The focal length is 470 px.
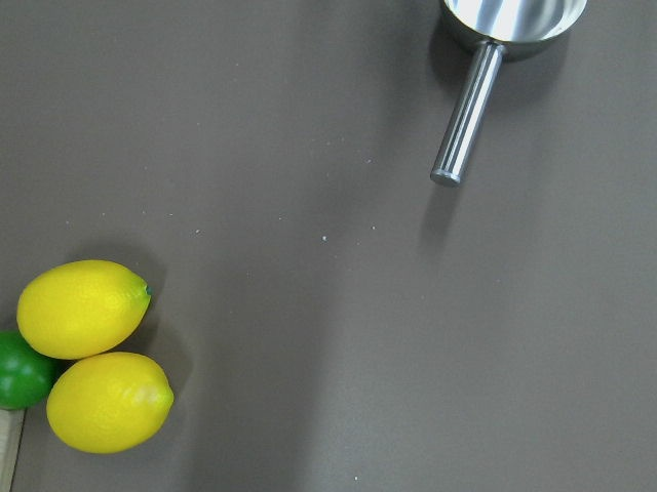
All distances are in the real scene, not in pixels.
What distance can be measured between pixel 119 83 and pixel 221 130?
9.2 cm

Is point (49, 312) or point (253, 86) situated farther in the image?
point (253, 86)

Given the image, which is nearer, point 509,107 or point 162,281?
point 509,107

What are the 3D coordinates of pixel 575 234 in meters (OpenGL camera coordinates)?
(0.173, 0.007, -0.335)

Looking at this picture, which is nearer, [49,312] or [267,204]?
[49,312]

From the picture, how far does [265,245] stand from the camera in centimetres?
35.7

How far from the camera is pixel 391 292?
1.137 ft

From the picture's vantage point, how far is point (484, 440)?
0.336m

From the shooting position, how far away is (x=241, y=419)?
1.163 ft

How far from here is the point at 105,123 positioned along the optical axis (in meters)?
0.374

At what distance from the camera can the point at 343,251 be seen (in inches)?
13.83

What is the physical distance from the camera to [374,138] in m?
0.352

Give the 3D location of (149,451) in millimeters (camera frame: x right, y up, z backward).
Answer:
(-137, -158, -361)

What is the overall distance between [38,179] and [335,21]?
0.868ft

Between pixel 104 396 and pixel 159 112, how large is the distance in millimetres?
211

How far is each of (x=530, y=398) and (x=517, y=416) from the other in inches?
0.62

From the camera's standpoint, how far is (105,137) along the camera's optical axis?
0.373 meters

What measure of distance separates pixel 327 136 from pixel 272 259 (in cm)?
10.1

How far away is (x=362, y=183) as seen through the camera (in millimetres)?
352

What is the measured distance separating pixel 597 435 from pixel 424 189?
0.210 m

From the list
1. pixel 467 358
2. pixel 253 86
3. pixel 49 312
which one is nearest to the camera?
pixel 49 312

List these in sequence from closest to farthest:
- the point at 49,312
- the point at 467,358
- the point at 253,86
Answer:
the point at 49,312, the point at 467,358, the point at 253,86

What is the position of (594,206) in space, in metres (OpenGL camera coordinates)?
(0.187, 0.027, -0.334)
